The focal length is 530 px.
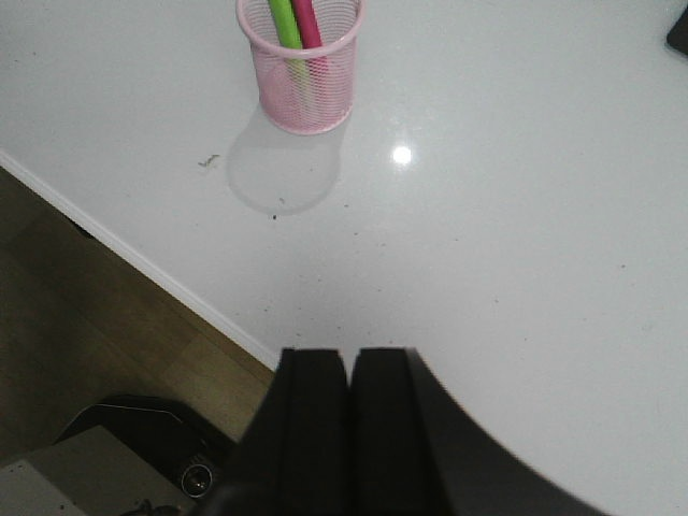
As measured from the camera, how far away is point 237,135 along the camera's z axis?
44.4cm

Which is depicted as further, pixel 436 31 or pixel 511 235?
pixel 436 31

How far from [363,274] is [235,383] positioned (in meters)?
0.791

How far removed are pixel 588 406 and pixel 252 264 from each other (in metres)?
0.259

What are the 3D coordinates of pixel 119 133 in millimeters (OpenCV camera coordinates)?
(-183, -93, 443)

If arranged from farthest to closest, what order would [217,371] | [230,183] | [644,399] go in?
[217,371], [230,183], [644,399]

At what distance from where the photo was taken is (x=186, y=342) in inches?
44.77

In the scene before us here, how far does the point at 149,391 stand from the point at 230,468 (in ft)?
3.675

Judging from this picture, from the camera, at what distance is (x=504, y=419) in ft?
1.191

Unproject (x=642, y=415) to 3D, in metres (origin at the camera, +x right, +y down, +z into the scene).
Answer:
(0.206, 0.116, 0.365)

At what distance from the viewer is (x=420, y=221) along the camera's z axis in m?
0.417

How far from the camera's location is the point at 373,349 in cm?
11.6

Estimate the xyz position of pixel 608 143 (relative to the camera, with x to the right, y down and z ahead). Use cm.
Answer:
(22.4, -8.5, 44.5)

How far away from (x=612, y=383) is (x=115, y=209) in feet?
1.277

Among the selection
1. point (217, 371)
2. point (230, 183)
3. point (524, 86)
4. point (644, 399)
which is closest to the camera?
point (644, 399)

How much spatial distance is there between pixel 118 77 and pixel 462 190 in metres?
0.310

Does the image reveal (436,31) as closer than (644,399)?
No

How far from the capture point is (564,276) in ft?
1.316

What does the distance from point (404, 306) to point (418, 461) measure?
1.018ft

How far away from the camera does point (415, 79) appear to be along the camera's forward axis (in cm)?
46.7

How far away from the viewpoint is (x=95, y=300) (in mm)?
1170

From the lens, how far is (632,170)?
435mm
